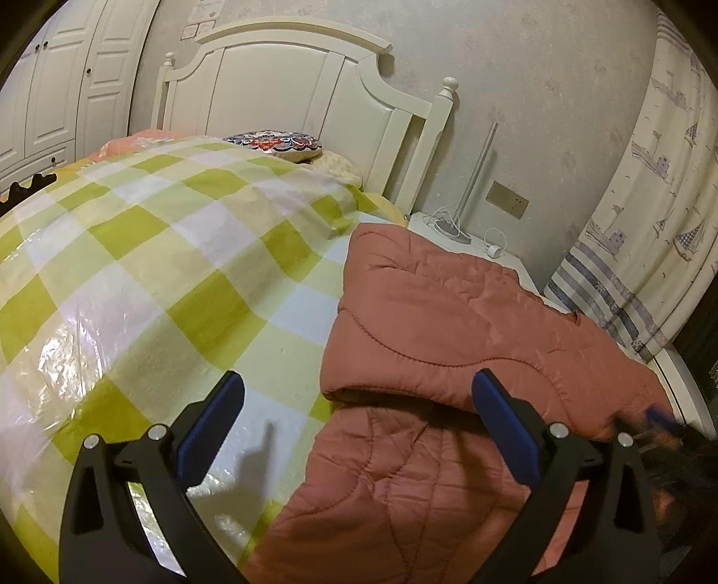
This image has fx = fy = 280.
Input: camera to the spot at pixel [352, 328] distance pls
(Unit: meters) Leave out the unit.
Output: 0.148
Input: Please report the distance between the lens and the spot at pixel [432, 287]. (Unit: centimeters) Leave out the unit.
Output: 18.2
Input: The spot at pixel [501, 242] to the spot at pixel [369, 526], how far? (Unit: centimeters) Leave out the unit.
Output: 118.2
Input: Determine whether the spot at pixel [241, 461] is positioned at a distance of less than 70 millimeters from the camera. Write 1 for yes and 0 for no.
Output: 0
